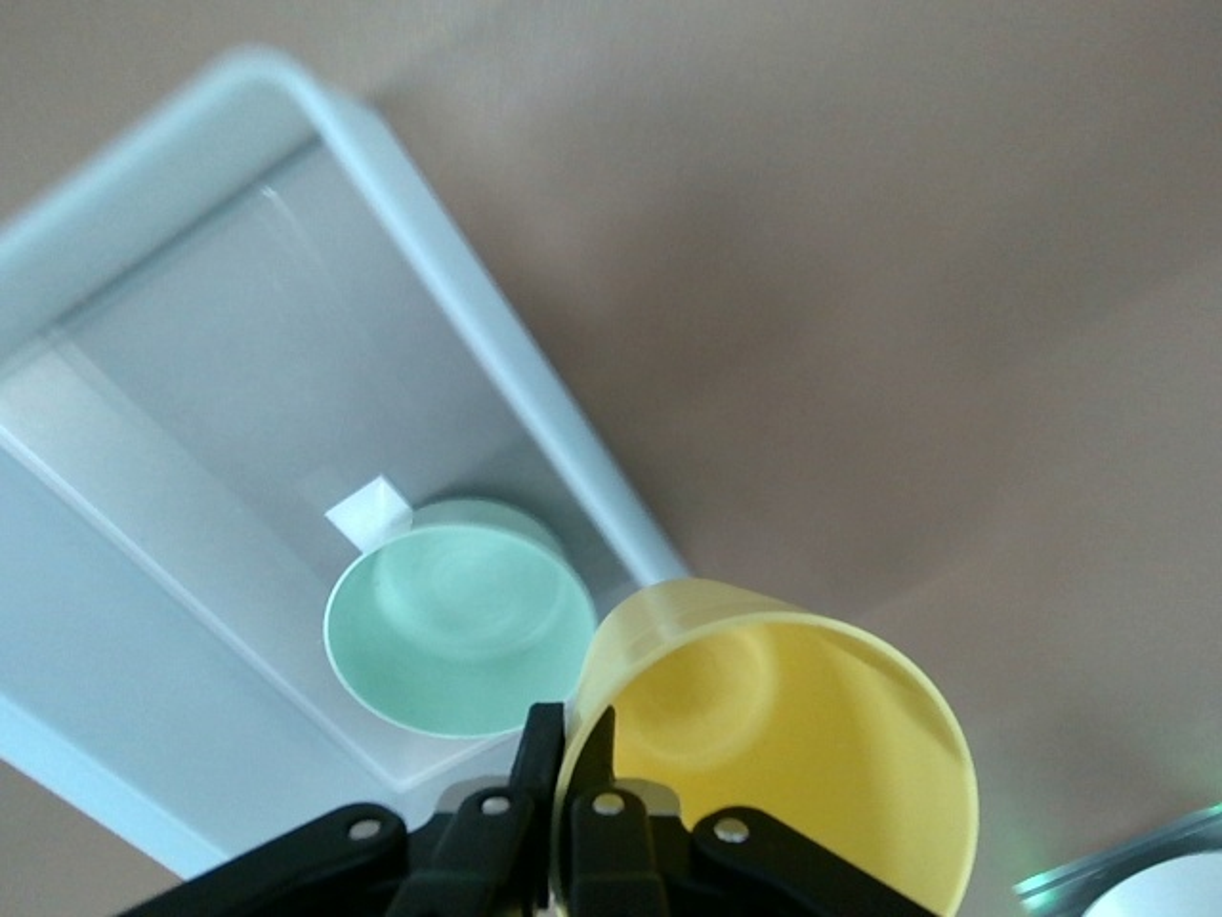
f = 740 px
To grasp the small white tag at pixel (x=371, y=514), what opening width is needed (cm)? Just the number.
3.4
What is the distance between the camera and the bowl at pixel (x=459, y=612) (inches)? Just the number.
15.0
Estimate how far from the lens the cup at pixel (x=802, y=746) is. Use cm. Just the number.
19.8
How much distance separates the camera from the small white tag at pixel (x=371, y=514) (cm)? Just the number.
35.2
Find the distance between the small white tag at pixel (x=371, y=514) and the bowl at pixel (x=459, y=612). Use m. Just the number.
0.070
